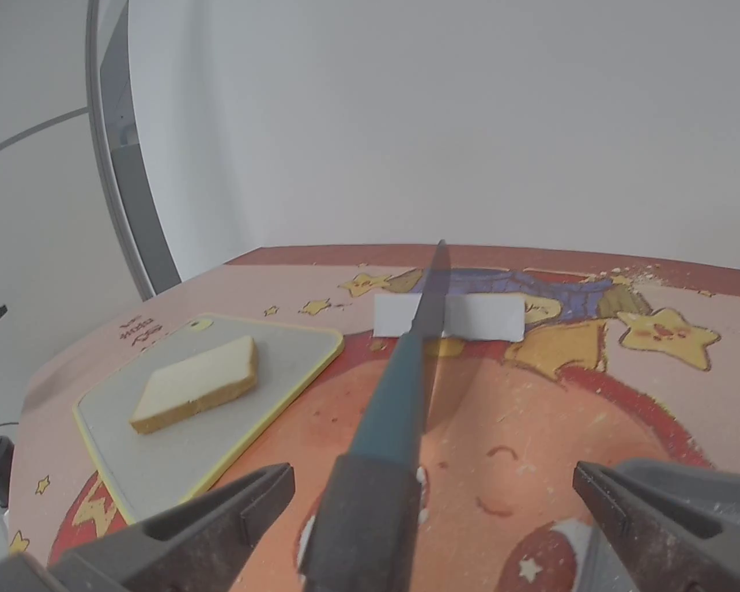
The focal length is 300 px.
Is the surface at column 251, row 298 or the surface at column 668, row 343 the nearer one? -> surface at column 668, row 343
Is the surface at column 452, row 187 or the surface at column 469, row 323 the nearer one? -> surface at column 469, row 323
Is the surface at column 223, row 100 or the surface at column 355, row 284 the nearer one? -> surface at column 355, row 284
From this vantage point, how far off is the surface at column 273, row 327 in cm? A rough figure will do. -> 30
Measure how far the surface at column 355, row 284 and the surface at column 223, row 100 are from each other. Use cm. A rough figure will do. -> 66
